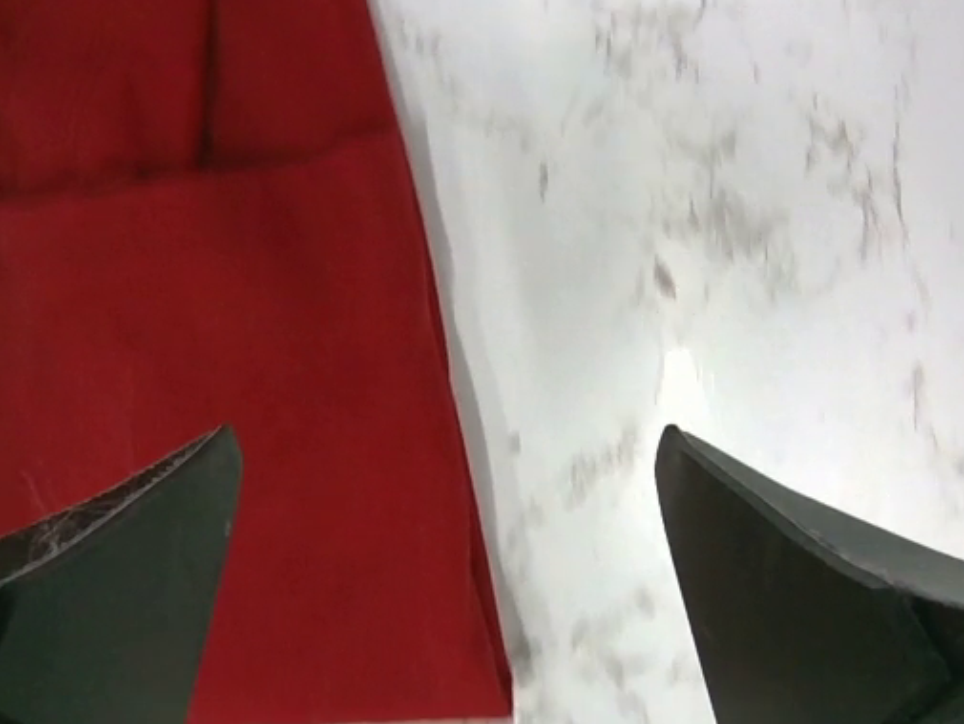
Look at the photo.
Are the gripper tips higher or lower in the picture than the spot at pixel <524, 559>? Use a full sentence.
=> In the picture, the gripper tips appear higher than the spot at pixel <524, 559>.
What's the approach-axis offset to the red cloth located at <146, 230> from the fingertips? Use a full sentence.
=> Along the tool axis, the red cloth located at <146, 230> sits beyond the tool tip by 121mm.
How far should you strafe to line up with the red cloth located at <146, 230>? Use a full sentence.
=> The left/right gap between the gripper fingers and the red cloth located at <146, 230> measures 106mm left.
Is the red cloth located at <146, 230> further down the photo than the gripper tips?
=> No.
